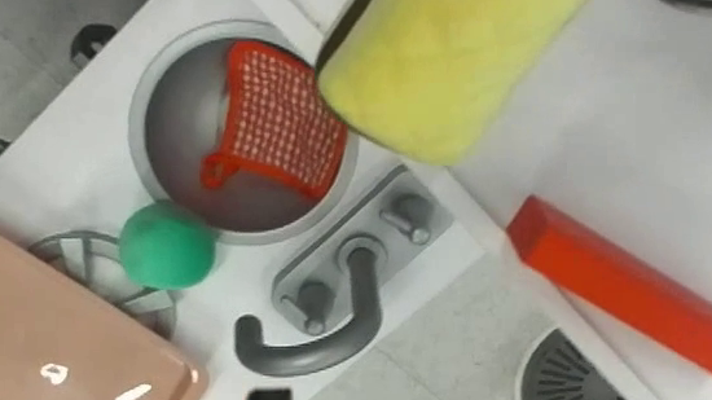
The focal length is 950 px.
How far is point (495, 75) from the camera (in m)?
0.242
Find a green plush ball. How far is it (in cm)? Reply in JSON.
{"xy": [165, 234], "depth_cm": 66.7}
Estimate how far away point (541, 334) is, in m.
1.236
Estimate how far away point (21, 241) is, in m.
0.697
